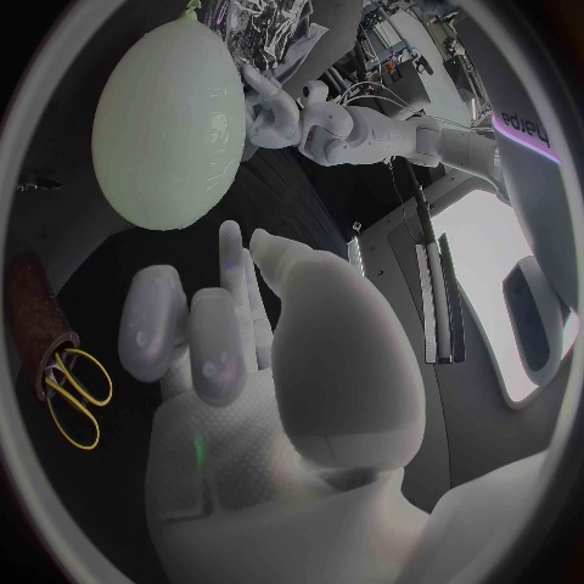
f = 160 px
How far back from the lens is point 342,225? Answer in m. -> 2.862m from the camera.
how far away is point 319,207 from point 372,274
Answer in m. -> About 1.157m.
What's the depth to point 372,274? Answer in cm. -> About 207.8cm.
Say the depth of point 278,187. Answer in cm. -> Somewhere near 150.9cm.
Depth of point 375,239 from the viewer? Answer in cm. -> Somewhere near 240.2cm.
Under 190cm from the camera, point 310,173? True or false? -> False.
